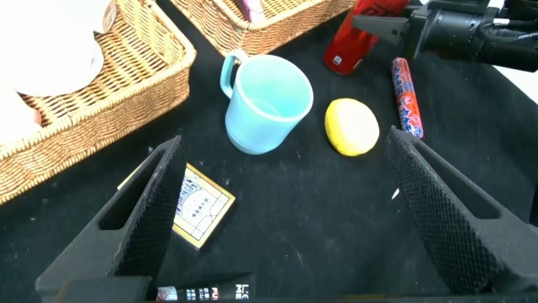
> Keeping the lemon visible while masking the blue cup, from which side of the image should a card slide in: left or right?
left
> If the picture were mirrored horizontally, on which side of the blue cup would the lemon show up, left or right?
left
